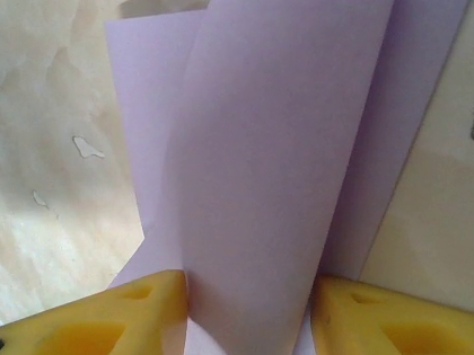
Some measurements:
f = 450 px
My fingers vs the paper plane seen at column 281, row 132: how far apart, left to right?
3 millimetres to the right
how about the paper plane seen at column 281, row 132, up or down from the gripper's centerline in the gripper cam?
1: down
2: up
2
